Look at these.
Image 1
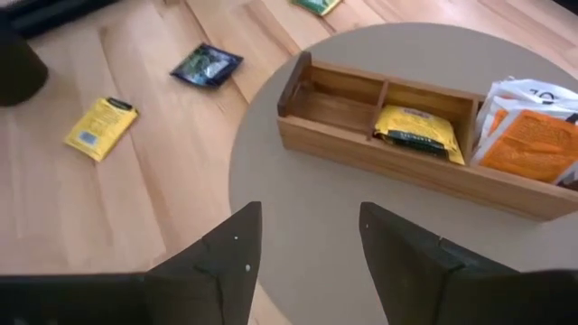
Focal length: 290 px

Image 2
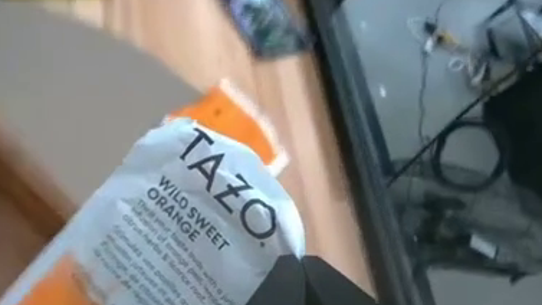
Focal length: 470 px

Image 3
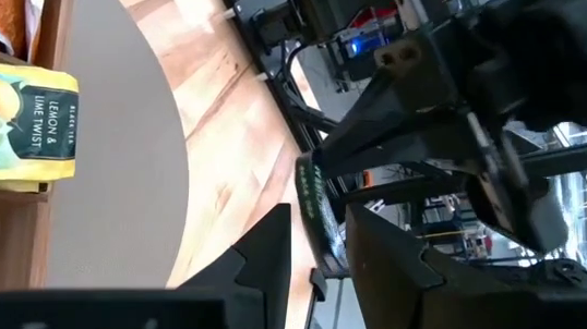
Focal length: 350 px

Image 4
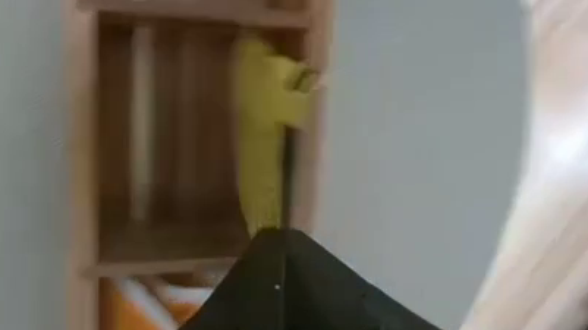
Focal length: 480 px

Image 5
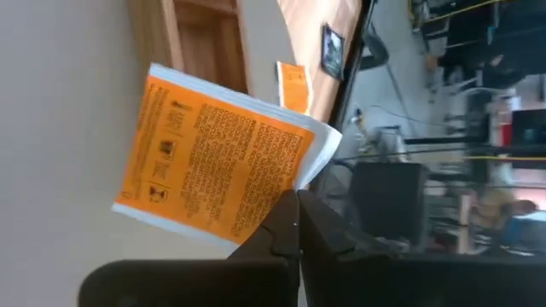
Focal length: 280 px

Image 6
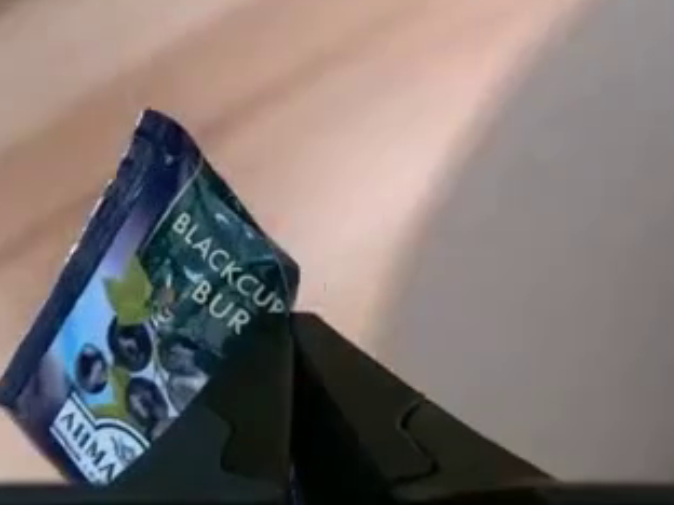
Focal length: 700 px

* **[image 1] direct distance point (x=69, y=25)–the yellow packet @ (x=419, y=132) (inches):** 20.5
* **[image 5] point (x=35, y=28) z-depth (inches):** 6.6
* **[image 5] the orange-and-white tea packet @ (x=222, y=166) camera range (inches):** 4.2
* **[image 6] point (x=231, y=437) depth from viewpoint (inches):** 2.6
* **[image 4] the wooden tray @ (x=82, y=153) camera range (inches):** 5.0
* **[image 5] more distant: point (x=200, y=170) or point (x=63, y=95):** point (x=63, y=95)
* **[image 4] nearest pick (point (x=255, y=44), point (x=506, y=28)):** point (x=255, y=44)
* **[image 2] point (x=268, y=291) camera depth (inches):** 3.2
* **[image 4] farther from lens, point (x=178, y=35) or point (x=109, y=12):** point (x=178, y=35)
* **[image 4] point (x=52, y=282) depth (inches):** 6.9
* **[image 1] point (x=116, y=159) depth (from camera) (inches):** 12.8
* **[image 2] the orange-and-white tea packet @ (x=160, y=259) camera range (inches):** 4.6
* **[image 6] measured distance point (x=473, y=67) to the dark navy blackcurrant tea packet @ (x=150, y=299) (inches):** 4.4
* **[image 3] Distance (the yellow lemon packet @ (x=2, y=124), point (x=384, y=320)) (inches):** 7.9
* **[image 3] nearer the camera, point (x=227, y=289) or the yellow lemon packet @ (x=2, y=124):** point (x=227, y=289)
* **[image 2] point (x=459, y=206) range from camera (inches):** 47.5
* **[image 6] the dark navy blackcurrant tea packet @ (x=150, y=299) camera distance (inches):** 4.5
